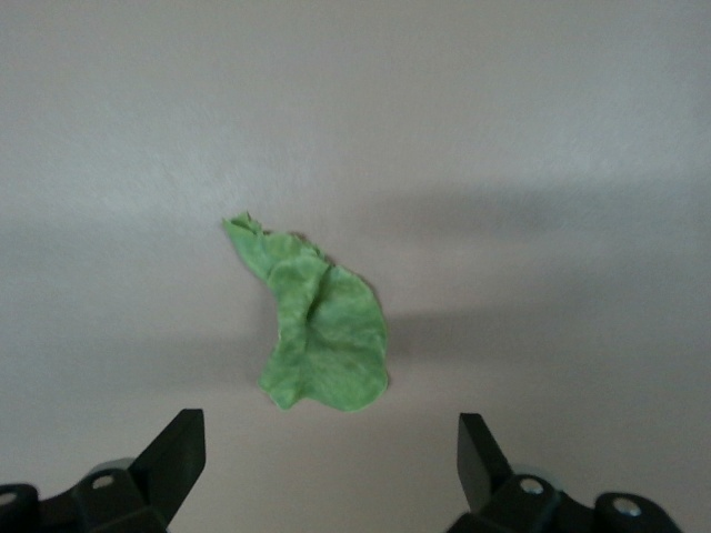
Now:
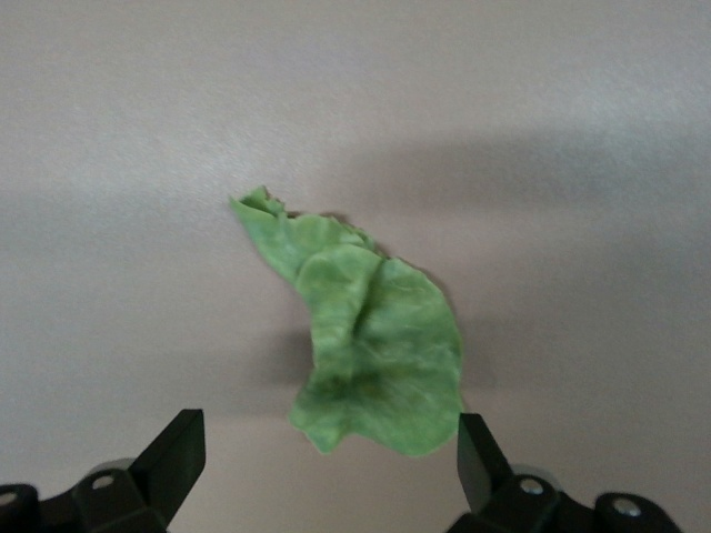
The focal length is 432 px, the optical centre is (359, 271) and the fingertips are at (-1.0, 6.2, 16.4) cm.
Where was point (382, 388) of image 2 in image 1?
[327, 357]
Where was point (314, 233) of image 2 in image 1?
[282, 246]
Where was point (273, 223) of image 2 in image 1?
[253, 238]
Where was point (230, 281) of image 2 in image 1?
[218, 279]
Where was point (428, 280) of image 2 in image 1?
[361, 282]
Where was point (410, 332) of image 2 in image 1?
[348, 319]
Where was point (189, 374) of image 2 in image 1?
[180, 350]
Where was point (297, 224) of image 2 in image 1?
[270, 239]
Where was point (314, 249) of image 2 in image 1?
[281, 257]
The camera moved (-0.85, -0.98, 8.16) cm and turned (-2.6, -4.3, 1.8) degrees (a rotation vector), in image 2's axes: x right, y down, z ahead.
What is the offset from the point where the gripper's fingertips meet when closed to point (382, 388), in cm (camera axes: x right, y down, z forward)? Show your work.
Match in image 1: (327, 357)
Lens distortion: small
Corrected for the turn = (327, 357) rotated by (2.6, 4.3, -1.8) degrees = (362, 337)
Disparity in y = 337 − 388 = -51 px
Pixels from centre = 337 − 271 = 66 px
Depth = (focal length × move down − pixels from centre × move ahead) / disparity = (432 × (-0.98) − 66 × 8.16) / (-51) = (-423.36 − 538.56) / (-51) = -961.92 / (-51) = 18.9 cm
Right of the camera = (x − centre x) × depth / focal length = (382 − 359) × 18.9 / 432 = 1.0 cm
Down from the camera = (y − centre y) × depth / focal length = (388 − 271) × 18.9 / 432 = 5.1 cm
Offset = (right, down, depth) − fingertips = (1.0, 5.1, 18.9) − (-1.0, 6.2, 16.4) = (2.0, -1.1, 2.5) cm
Between the fingers? no
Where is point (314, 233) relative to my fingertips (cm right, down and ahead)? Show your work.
Match in image 1: (282, 246)
Lens distortion: small
Corrected for the turn = (282, 246) rotated by (2.6, 4.3, -1.8) degrees = (314, 229)
Disparity in y = 229 − 233 = -4 px, too small to triangulate
Depth ≈ 18.6 cm
Right of the camera = (x − centre x) × depth / focal length = (314 − 359) × 18.6 / 432 = -1.9 cm
Down from the camera = (y − centre y) × depth / focal length = (233 − 271) × 18.6 / 432 = -1.6 cm
Offset = (right, down, depth) − fingertips = (-1.9, -1.6, 18.6) − (-1.0, 6.2, 16.4) = (-0.9, -7.8, 2.2) cm
Between the fingers? no
